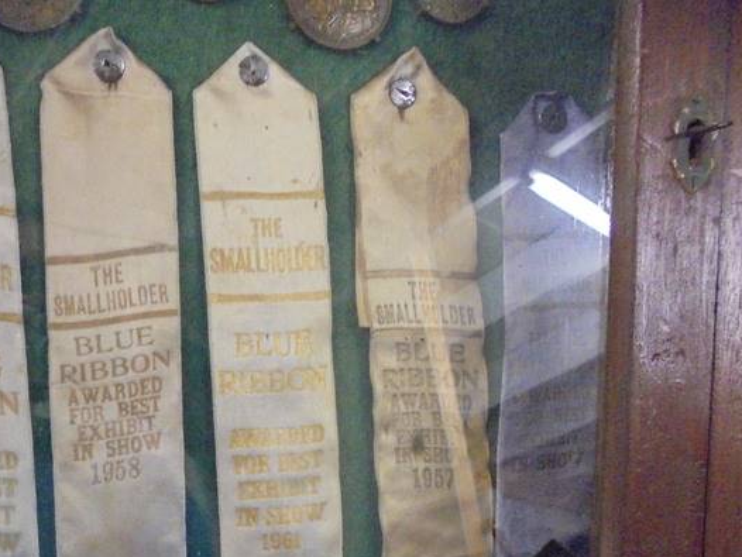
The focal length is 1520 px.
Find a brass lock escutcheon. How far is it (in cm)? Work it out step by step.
Position in the image: (694, 144)
Edges: (690, 192), (700, 98)
Apparent span = √((700 - 690)² + (192 - 98)²) = 95 px
Real span ≈ 3.2 cm
Depth = focal length × real span / apparent span = 1520 × 3.2 / 95 = 51.2 cm
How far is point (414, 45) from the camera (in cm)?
54.4
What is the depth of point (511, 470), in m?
0.556
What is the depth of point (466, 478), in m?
0.555
